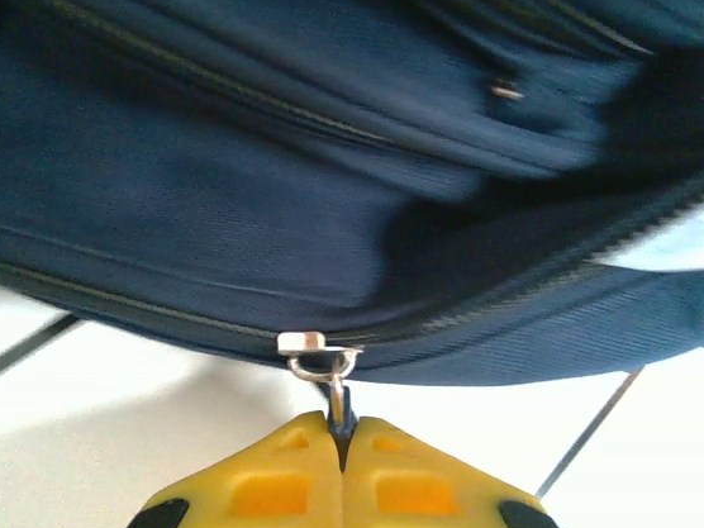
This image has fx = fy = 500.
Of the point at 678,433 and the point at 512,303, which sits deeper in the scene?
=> The point at 678,433.
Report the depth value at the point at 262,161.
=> 10 cm.
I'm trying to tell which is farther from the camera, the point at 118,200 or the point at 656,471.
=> The point at 656,471.
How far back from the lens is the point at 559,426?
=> 13 cm.
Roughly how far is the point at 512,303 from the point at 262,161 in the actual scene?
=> 5 cm.
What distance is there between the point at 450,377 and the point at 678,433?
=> 8 cm.
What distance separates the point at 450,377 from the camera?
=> 11 cm.
